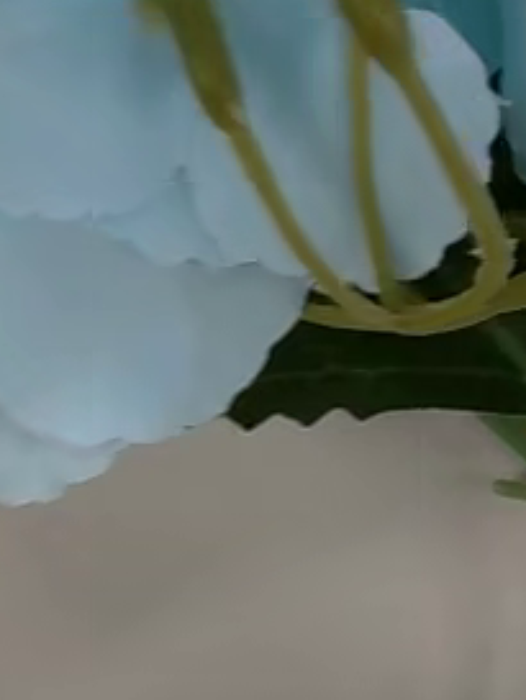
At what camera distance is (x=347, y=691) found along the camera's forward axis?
0.15 metres

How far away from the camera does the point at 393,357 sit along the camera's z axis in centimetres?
10.3

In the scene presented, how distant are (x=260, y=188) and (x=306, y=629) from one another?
0.296 ft

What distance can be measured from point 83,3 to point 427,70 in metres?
0.02

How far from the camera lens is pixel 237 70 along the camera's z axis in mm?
77

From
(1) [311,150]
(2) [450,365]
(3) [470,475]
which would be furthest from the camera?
(3) [470,475]

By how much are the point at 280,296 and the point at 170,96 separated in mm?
18

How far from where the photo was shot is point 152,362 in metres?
0.09

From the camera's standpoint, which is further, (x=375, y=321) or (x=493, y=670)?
(x=493, y=670)

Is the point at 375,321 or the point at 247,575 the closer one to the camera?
the point at 375,321

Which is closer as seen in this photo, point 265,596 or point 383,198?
point 383,198

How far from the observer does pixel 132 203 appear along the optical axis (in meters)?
0.09

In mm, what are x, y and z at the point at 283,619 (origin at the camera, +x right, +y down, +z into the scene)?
(3, 41, 151)

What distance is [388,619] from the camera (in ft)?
0.49

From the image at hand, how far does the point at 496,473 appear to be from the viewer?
0.14m

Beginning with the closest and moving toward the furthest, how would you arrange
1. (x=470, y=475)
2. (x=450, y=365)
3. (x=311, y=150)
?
(x=311, y=150), (x=450, y=365), (x=470, y=475)

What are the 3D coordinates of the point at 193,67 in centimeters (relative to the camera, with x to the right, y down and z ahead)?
(-0.5, -1.9, 7.5)

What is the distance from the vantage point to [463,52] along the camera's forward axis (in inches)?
3.02

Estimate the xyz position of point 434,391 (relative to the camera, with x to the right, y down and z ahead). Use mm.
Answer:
(18, 4, 106)

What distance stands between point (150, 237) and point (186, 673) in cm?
9.1

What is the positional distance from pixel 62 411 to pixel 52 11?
0.105 ft

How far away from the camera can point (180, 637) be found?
154mm

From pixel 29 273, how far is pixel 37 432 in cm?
1.4
